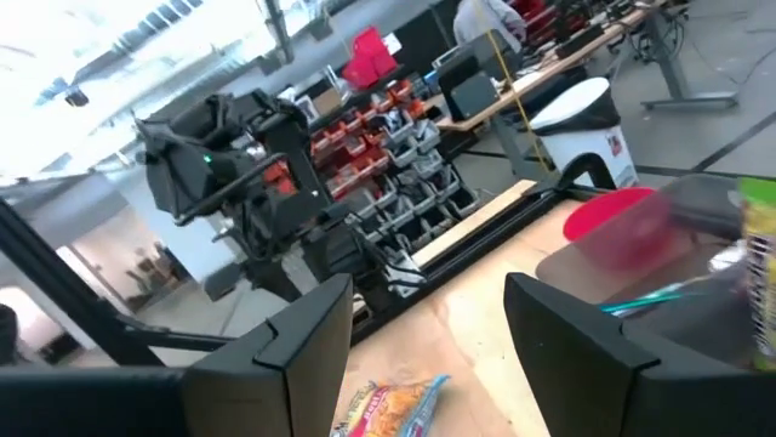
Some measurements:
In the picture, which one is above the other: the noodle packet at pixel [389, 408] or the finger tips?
the finger tips
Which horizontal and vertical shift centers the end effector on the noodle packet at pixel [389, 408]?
left: 1.1cm, down: 27.4cm
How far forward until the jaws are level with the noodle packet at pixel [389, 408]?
roughly 22.1cm
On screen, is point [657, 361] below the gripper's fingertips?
yes
